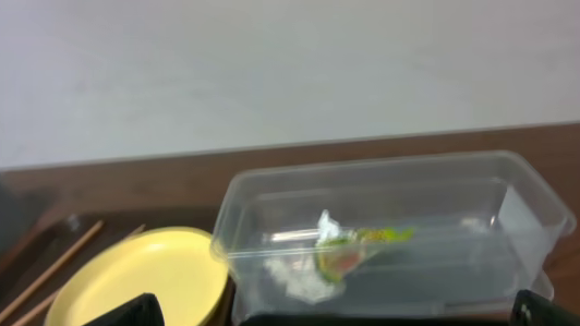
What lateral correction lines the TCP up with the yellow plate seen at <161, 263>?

Something like 21.0 cm to the left.

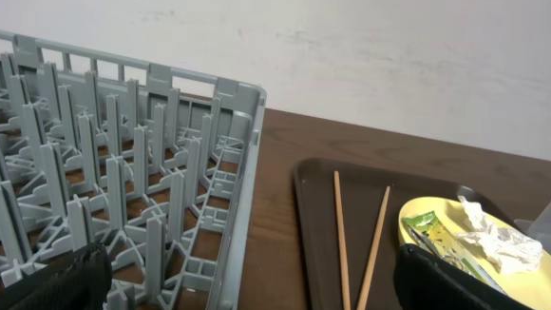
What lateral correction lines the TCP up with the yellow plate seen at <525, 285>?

Something like 29.8 cm to the right.

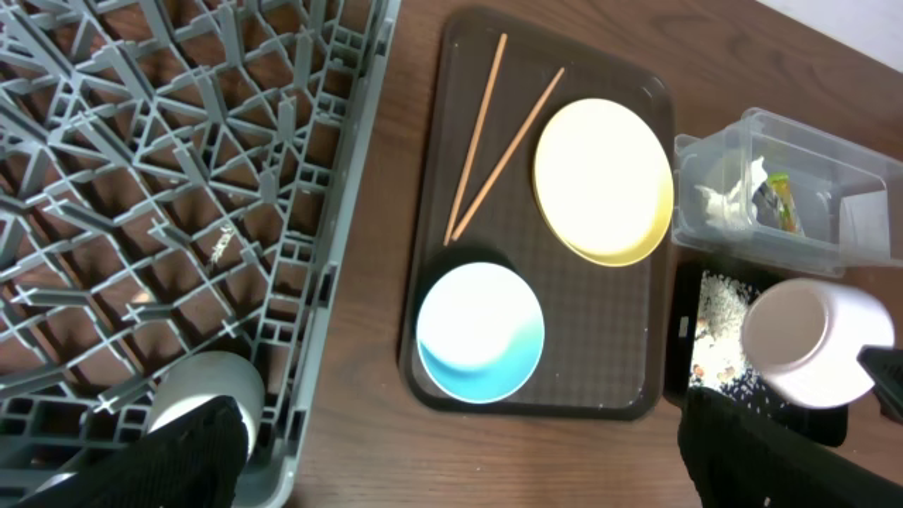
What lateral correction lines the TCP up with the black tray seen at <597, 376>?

Something like 15.3 cm to the right.

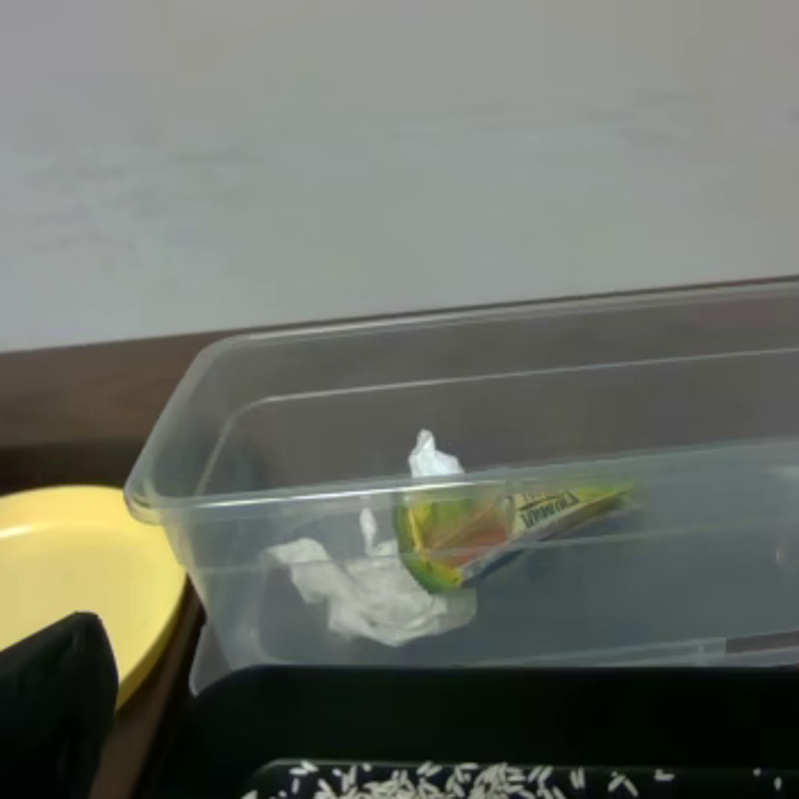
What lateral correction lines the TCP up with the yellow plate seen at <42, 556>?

Something like 22.0 cm to the left.

